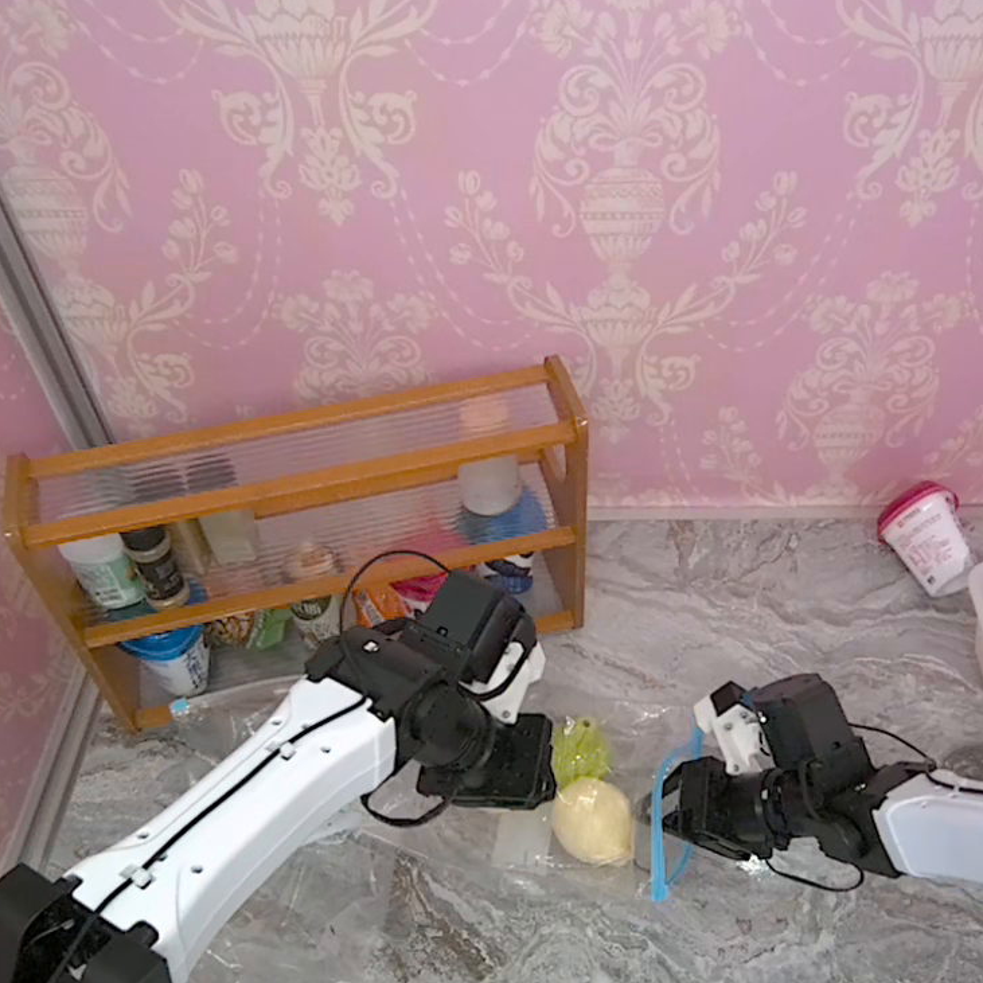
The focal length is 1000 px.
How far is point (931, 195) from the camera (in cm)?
94.0
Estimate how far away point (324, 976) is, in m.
0.859
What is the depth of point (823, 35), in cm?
83.2
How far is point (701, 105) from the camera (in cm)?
87.6
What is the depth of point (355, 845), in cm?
94.6
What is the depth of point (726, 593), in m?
1.149
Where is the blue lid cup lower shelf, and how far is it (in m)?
(178, 659), 0.978 m
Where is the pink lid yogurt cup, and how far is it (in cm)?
(920, 519), 113.4 cm
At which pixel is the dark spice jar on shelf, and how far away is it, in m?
(149, 545), 0.883 m
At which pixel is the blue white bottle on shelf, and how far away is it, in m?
(496, 506), 1.018 m
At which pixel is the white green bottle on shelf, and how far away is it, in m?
(102, 568), 0.904 m
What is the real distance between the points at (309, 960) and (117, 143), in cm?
75.7
